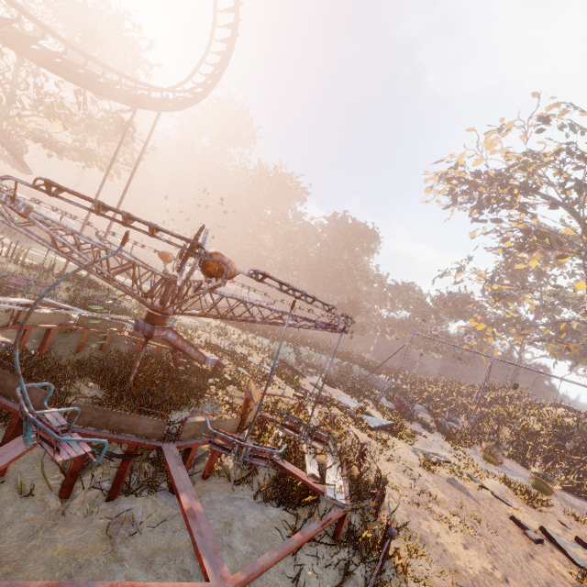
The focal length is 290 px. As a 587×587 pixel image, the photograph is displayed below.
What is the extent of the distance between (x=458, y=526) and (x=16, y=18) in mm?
20711

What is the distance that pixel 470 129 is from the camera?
23.5m

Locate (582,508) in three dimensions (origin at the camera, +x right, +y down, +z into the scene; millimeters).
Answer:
(15436, 11473, 15656)

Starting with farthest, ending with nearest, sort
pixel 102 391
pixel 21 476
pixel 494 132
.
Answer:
1. pixel 494 132
2. pixel 102 391
3. pixel 21 476

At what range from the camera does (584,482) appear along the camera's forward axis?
1778cm

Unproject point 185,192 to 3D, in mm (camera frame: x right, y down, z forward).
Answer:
(-22662, -21312, 61719)

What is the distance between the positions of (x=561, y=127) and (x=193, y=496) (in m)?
27.3

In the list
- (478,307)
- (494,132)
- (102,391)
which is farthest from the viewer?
(478,307)

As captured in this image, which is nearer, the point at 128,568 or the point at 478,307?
the point at 128,568

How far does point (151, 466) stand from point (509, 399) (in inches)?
1410

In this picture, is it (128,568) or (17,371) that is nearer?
(17,371)

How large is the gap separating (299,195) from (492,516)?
247ft

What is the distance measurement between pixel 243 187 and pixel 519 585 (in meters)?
72.0

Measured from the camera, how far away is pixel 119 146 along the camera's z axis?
16.9 m

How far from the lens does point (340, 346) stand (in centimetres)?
5550

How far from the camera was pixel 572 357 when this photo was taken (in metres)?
43.5

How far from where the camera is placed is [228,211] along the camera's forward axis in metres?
64.0

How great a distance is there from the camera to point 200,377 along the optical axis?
1084 centimetres

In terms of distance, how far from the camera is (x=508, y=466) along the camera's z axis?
18766 mm

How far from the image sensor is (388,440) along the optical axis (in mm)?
13945

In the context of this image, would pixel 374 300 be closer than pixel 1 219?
No

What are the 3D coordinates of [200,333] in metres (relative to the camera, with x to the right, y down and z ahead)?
(-6.07, 2.60, 19.14)

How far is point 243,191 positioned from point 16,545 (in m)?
71.3
